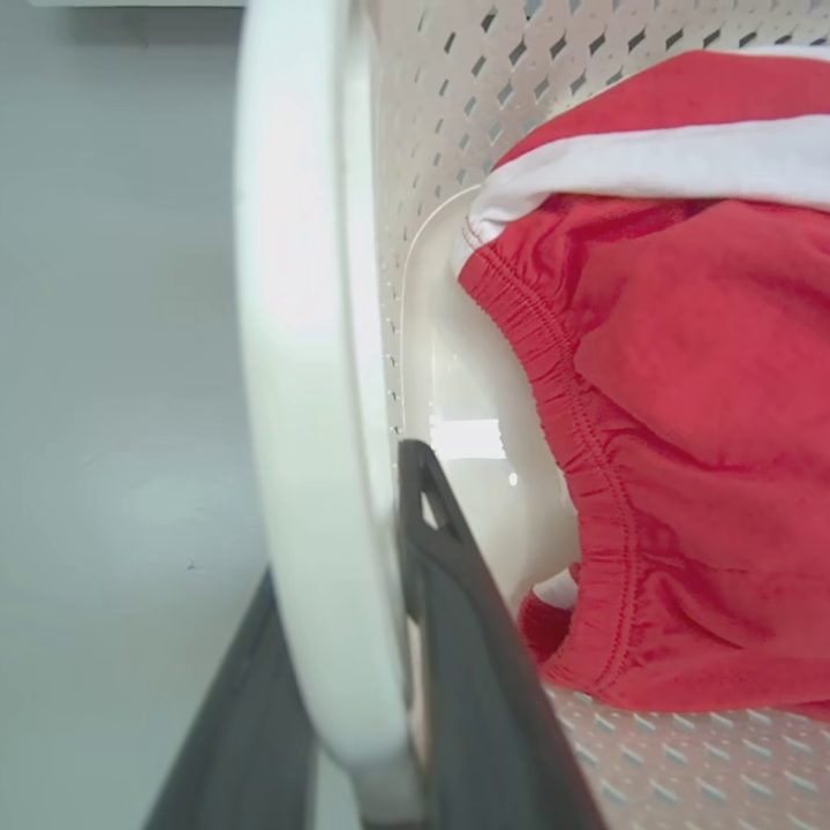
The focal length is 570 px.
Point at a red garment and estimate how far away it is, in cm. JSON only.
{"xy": [823, 413], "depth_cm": 12.7}
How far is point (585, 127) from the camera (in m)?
0.163
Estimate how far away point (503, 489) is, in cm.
19.2
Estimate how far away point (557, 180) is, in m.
0.161
